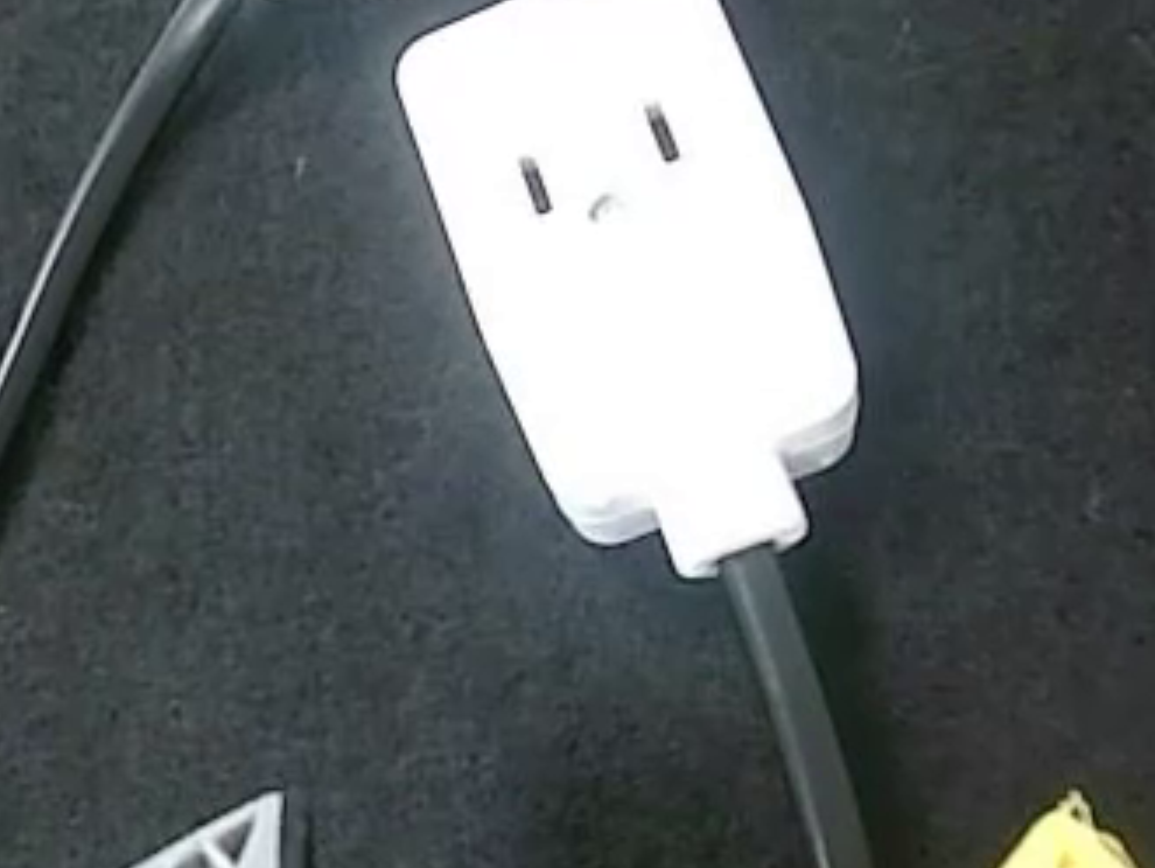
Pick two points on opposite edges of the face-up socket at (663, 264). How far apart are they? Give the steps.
Actual size ≈ 3.0 cm
Edge pixels: (486, 340), (801, 206)
Size in the image = √((801 − 486)² + (340 − 206)²) = 342 px
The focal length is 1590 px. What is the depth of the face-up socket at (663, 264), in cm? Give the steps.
Depth = focal length × actual size / size in the image = 1590 × 3.0 / 342 = 13.9 cm
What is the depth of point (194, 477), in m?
0.169
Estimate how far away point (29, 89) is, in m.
0.187
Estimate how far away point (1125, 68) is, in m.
0.152
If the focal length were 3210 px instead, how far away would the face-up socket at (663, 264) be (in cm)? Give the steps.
Depth = focal length × actual size / size in the image = 3210 × 3.0 / 342 = 28.2 cm
